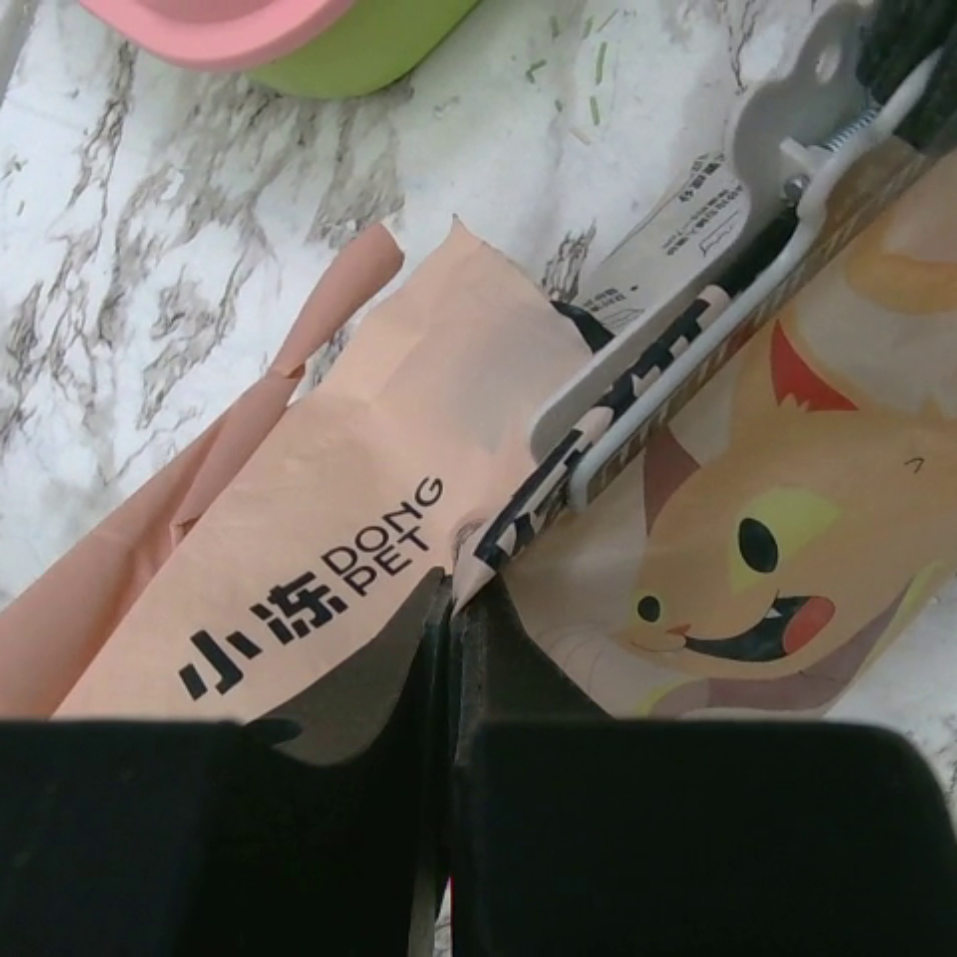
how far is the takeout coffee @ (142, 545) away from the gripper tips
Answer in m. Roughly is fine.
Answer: Not in this picture
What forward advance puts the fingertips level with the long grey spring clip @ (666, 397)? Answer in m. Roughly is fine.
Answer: 0.01 m
